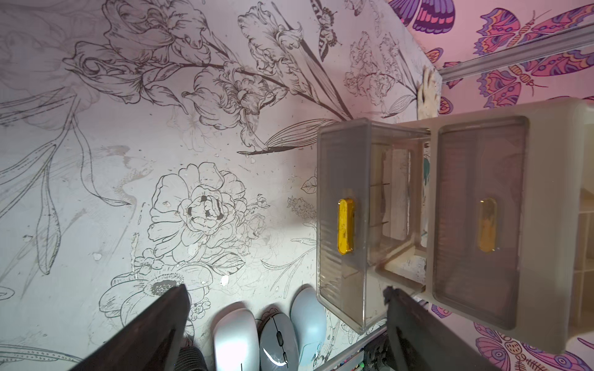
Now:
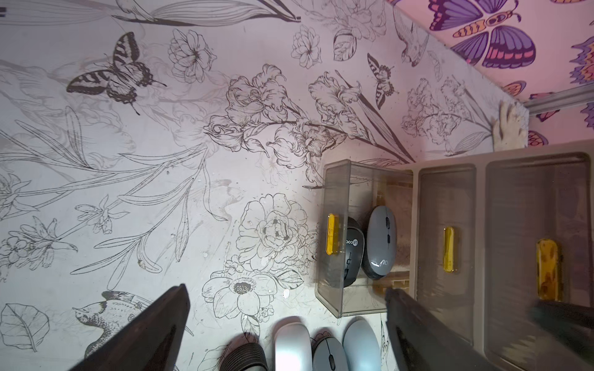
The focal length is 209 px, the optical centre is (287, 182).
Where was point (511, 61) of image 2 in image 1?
[435, 26]
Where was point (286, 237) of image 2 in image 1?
[220, 216]
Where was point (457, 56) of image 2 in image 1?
[393, 13]
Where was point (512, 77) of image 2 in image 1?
[434, 43]
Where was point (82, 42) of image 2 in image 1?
out of view
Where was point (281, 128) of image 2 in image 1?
[202, 73]
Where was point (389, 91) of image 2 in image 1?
[332, 41]
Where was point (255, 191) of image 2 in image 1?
[171, 161]
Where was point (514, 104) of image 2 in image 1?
[433, 71]
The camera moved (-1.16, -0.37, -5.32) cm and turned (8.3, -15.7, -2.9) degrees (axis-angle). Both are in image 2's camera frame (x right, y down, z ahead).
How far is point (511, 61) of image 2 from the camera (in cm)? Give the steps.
Same point in image 1: (435, 26)
Lens distortion: small, but non-square pixels can throw off triangulation
Estimated depth ≈ 52.9 cm
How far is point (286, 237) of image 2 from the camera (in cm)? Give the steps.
Same point in image 1: (220, 216)
Lens distortion: small
With the camera's turn undone = (220, 216) rotated by (-8.3, 15.7, 2.9) degrees = (276, 244)
Disparity in x = 276 − 286 = -10 px
Pixels from centre = 276 − 287 = -11 px
Depth = (focal length × move right − pixels from centre × move ahead) ÷ disparity = (209 × (-1.16) − (-11) × (-5.32)) ÷ (-10) = (-242.44 − 58.52) ÷ (-10) = -300.96 ÷ (-10) = 30.1 cm
